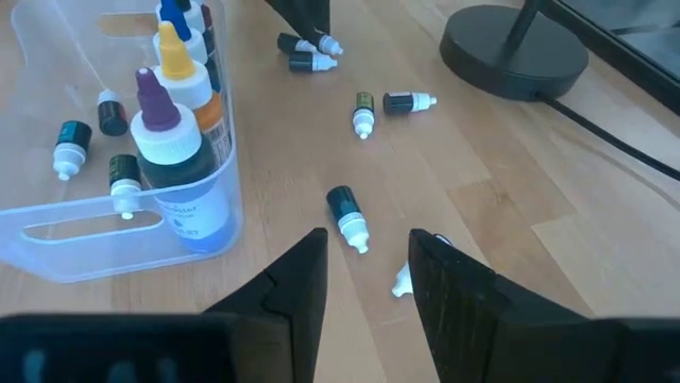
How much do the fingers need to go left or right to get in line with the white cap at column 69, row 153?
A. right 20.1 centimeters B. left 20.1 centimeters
B
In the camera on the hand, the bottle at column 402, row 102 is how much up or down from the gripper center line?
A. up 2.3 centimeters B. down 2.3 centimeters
A
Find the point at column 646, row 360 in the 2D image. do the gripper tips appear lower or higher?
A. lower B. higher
B
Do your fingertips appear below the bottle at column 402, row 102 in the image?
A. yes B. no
A
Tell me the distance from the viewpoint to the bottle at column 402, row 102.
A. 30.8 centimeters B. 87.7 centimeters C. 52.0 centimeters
A
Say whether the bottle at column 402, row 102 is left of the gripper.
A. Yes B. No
B
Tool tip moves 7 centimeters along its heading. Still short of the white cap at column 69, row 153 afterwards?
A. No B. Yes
B
